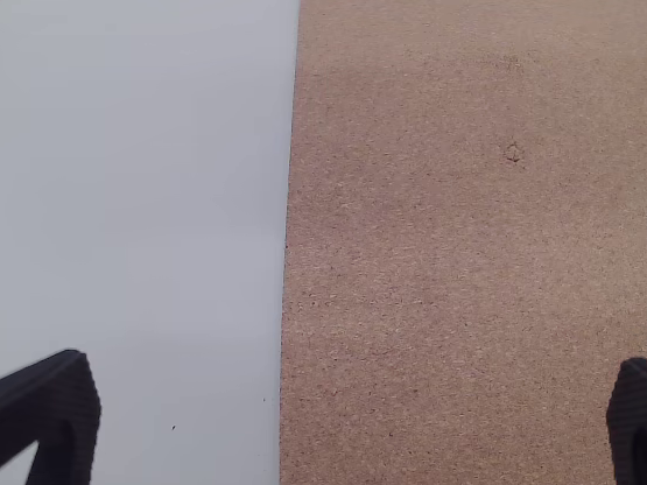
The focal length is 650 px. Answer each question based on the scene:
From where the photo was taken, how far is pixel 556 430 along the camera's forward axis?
10.15 inches

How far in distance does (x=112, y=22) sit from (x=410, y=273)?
0.292 meters

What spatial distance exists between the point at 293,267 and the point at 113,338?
9.8cm

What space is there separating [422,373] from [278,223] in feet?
0.350

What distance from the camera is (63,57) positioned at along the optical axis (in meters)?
0.413

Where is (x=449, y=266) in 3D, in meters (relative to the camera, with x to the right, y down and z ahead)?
(0.060, 0.011, 0.303)

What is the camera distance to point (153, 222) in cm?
33.4

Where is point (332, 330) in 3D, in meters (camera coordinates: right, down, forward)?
(0.004, 0.040, 0.292)

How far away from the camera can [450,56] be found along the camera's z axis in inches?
14.67

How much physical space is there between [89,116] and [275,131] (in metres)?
0.127

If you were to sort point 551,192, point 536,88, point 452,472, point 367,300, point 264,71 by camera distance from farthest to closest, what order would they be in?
1. point 264,71
2. point 536,88
3. point 551,192
4. point 367,300
5. point 452,472

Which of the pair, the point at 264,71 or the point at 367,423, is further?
the point at 264,71

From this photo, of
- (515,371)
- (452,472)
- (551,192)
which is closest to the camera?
(452,472)

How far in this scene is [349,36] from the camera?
388 millimetres

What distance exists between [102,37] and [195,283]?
221 mm

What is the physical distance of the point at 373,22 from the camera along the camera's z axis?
0.394 m

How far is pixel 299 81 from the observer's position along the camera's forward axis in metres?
0.373

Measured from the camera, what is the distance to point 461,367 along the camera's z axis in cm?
27.7

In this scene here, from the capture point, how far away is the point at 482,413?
0.266 meters

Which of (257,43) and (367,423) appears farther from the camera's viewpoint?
(257,43)

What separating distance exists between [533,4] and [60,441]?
408mm

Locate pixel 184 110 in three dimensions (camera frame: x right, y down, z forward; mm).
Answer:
(-84, -79, 372)

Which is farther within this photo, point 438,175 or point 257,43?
point 257,43
